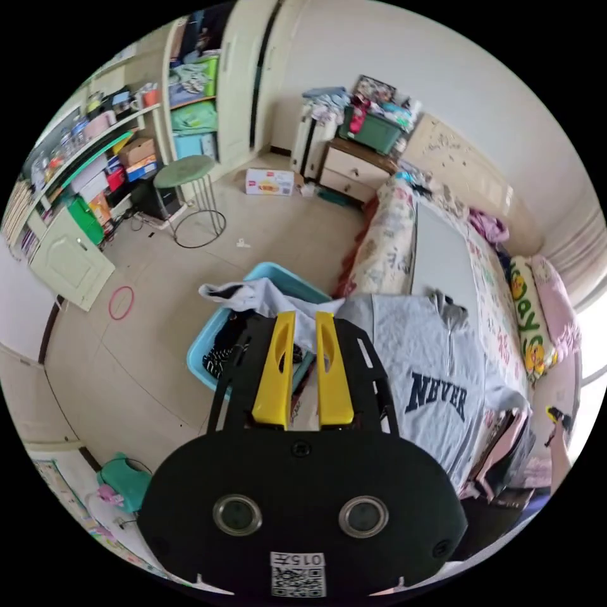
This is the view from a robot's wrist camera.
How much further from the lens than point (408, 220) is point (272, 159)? Roughly 31.7 inches.
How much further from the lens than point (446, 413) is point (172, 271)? Roughly 20.4 inches.
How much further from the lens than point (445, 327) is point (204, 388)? Roughly 8.7 inches.
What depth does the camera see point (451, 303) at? Roughly 21.4 inches.
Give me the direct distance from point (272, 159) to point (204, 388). Roughly 89.8 inches.
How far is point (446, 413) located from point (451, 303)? Roughly 15.6 inches.
